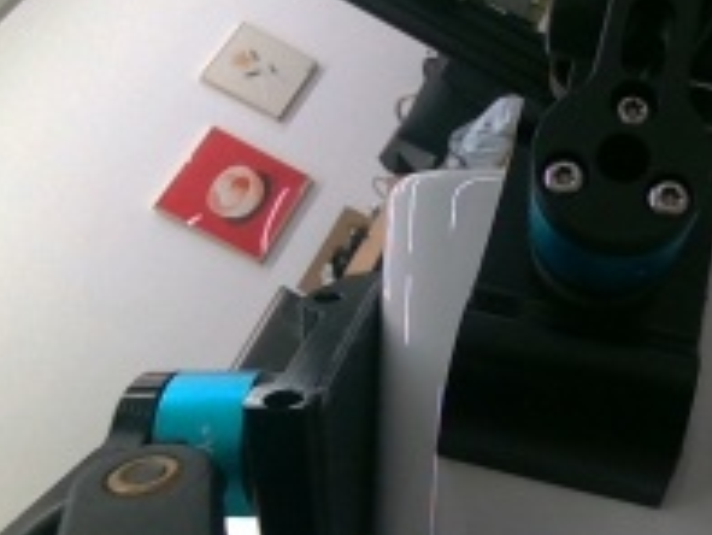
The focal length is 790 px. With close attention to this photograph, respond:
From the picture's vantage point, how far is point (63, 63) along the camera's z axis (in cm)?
364.5

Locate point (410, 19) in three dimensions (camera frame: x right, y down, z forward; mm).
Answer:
(101, -430, 1411)

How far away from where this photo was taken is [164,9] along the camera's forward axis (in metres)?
3.775

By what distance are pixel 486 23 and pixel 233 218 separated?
2.263 meters

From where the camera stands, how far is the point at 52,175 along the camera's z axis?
3.472 metres

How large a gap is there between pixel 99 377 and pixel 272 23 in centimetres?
175.3

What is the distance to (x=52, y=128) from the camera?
11.615 ft

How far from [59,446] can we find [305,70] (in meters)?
1.897

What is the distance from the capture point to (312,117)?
3.697 m

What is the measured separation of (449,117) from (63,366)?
1.753m

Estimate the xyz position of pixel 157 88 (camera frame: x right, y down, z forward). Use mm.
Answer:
(-818, -755, 3649)

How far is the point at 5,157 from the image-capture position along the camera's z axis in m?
3.473

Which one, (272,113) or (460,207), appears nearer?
(460,207)

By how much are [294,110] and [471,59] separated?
235.6 cm

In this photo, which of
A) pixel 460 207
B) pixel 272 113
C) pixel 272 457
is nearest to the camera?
pixel 272 457

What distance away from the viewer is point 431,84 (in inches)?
126.10

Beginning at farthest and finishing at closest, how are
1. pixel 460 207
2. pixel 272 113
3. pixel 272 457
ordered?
pixel 272 113, pixel 460 207, pixel 272 457

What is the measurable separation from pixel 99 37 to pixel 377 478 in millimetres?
3894

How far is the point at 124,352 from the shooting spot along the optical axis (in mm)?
3258

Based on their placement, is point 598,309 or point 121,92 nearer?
point 598,309

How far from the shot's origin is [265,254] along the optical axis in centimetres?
347.7

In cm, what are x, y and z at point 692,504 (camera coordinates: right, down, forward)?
(3.5, 2.5, 7.6)
